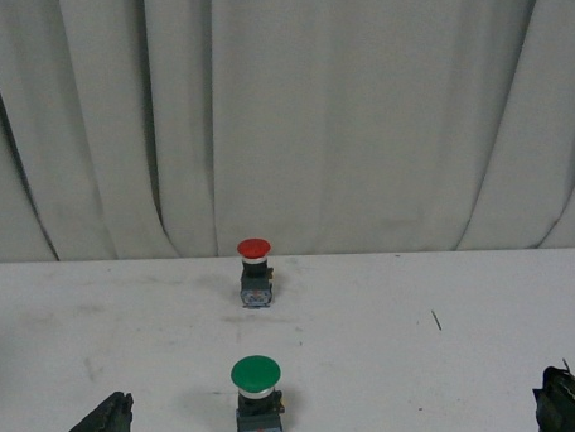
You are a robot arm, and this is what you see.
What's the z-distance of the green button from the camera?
It's 0.380 meters away.
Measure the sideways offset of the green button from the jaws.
For the green button: 0.023 meters to the left.
